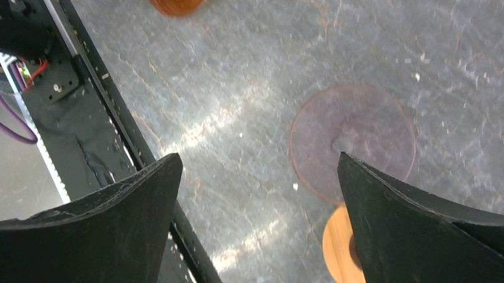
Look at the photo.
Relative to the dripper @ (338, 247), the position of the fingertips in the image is higher.
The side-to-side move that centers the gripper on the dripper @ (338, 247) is 9.0 centimetres to the right.
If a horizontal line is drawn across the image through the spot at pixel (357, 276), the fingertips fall above it.
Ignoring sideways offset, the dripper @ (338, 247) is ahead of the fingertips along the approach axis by 1.6 centimetres.
